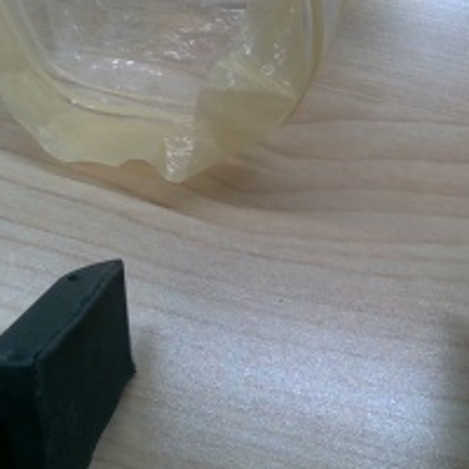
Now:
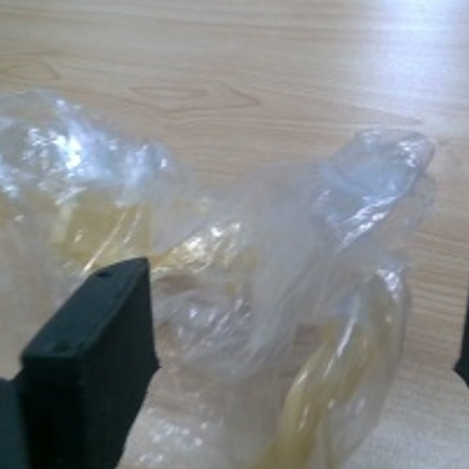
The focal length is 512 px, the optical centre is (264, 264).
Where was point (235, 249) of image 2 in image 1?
out of view
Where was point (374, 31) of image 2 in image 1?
out of view
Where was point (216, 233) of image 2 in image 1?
out of view
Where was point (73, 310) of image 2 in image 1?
on the gripper
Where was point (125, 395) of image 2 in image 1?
on the gripper
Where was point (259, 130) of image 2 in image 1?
out of view
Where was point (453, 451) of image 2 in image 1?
out of view
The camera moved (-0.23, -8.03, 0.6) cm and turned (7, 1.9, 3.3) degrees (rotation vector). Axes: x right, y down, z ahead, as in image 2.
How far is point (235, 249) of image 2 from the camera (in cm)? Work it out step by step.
In image 1: out of view, so can't triangulate
Depth by eye ≈ 17.8 cm
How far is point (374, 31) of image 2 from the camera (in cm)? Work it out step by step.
In image 1: out of view, so can't triangulate
Depth by eye ≈ 26.9 cm
